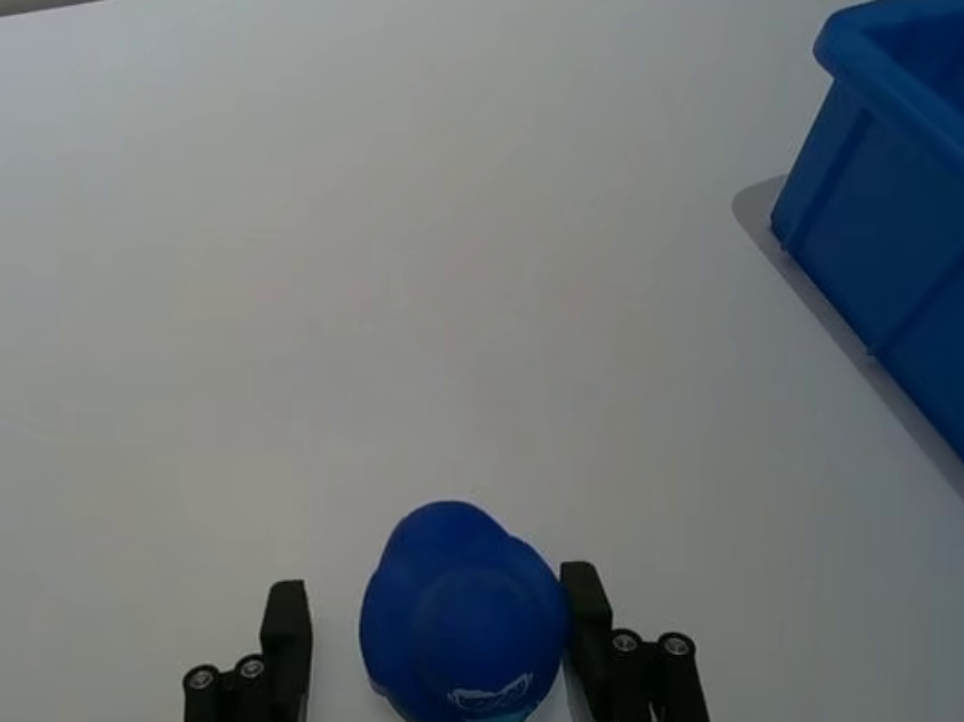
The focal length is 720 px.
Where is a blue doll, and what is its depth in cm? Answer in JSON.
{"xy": [463, 644], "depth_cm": 13.9}
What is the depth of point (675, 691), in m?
0.150
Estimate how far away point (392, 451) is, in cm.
21.0
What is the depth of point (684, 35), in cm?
32.6
